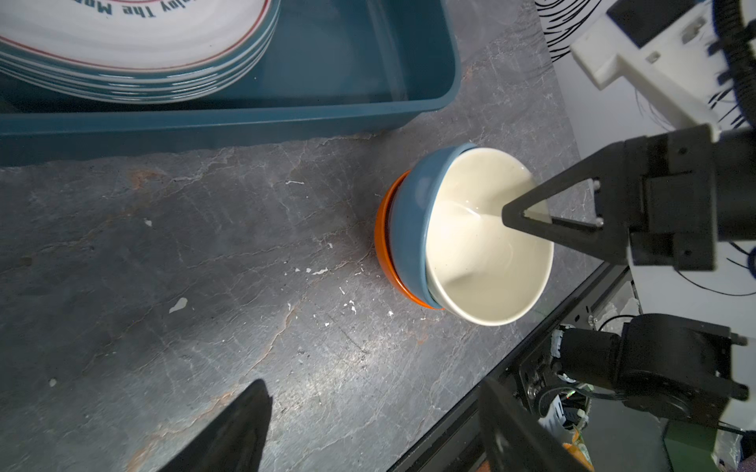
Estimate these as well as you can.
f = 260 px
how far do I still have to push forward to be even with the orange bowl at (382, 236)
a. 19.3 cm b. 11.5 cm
b
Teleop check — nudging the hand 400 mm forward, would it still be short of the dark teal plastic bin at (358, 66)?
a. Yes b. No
b
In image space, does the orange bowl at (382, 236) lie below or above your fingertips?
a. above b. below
a
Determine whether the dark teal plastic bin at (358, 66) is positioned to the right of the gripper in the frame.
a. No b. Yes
a
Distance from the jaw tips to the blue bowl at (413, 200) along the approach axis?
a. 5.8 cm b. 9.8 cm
b
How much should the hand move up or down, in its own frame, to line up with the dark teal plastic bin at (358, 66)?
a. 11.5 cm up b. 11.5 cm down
a
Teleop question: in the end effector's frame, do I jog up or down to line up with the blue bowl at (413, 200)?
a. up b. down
a
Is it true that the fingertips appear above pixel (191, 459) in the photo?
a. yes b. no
a
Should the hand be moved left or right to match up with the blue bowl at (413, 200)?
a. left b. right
b
